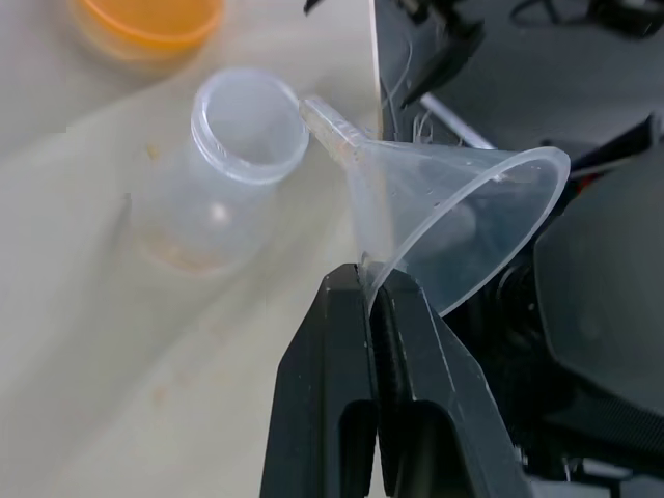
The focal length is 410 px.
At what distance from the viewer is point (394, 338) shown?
0.215 ft

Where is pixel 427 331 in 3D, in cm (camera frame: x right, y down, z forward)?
(1.6, 1.3, 6.7)

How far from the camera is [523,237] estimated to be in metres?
0.12

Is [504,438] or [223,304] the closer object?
[504,438]

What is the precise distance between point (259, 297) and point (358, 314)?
19.6 cm

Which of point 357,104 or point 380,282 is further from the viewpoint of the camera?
point 357,104

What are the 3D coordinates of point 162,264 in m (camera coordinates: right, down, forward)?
(-0.100, 0.007, 0.240)

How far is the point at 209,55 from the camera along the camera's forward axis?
0.28 m

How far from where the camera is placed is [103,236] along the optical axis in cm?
23.0

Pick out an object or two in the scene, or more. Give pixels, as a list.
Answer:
- funnel [445, 214]

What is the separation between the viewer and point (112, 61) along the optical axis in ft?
0.83

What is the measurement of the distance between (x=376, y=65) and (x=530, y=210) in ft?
0.91

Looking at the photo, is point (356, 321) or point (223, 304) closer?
point (356, 321)

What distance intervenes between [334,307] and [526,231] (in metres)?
0.07

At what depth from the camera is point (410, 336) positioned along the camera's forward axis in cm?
6.5

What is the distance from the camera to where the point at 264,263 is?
26.2 cm

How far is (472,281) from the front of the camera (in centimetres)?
12.6
